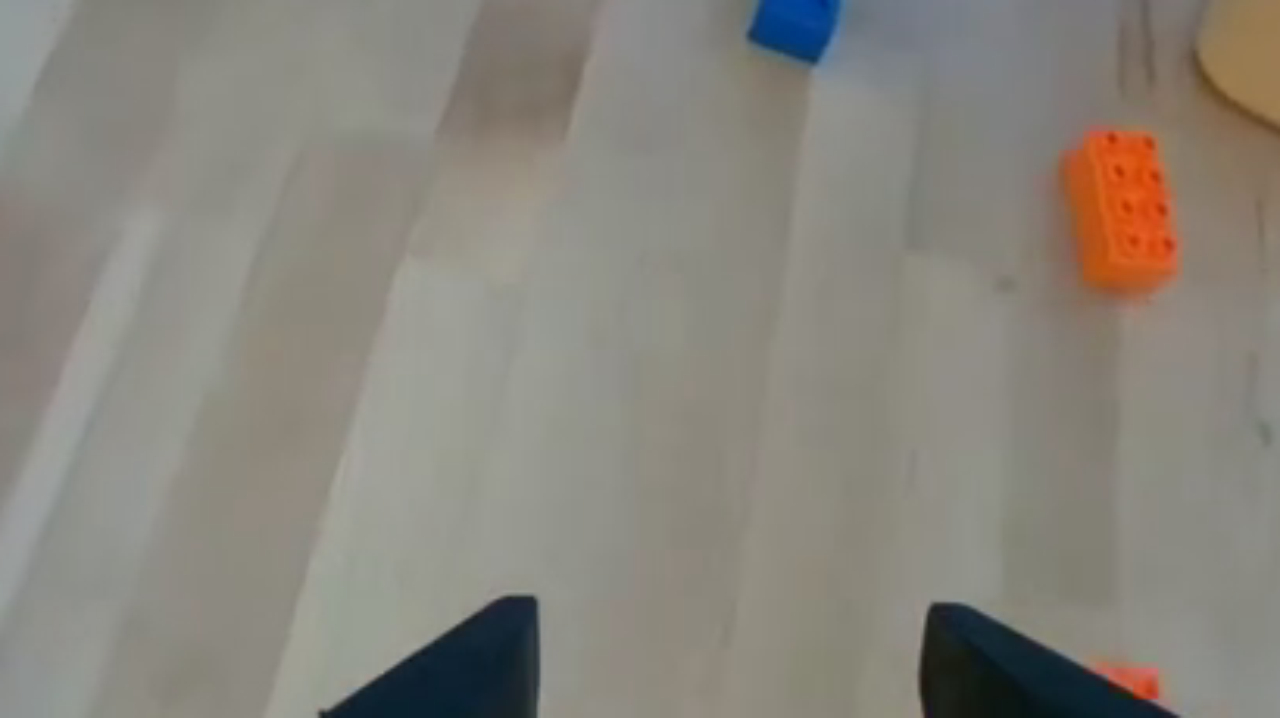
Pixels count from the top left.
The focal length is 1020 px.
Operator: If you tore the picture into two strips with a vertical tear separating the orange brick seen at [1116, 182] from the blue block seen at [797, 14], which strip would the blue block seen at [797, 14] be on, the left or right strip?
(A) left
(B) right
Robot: (A)
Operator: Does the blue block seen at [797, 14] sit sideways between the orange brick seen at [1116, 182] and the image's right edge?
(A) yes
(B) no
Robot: (B)
